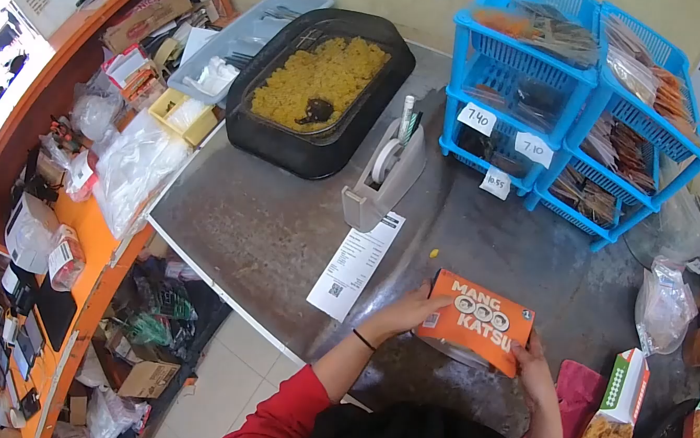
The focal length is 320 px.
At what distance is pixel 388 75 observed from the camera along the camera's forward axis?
68.8cm

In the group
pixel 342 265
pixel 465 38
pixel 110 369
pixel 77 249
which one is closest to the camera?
pixel 465 38

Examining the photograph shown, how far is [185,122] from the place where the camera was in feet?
2.314

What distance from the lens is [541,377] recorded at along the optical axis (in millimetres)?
312

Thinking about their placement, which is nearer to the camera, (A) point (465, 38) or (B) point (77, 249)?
(A) point (465, 38)

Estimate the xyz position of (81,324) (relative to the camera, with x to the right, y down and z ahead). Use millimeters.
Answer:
(-724, 277, 610)

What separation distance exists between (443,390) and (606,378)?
32.2 centimetres

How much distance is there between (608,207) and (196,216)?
837 millimetres

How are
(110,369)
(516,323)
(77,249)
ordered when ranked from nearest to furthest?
(516,323) → (77,249) → (110,369)

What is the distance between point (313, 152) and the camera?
647 millimetres

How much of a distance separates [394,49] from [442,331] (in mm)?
634

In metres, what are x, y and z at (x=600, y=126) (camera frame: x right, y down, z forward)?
(0.406, -0.154, 0.392)

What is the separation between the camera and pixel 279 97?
676 millimetres

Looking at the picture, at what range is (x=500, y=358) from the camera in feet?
1.196

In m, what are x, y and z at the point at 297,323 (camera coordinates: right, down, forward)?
(-0.092, 0.181, 0.538)

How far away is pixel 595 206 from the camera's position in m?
0.465

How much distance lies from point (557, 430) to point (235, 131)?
0.815 meters

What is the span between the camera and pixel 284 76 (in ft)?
2.317

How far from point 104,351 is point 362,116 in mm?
1357

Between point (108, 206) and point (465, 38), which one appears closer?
point (465, 38)

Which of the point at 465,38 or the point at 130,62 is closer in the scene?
the point at 465,38

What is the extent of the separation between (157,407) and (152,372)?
0.246 m

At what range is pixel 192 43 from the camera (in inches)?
34.16
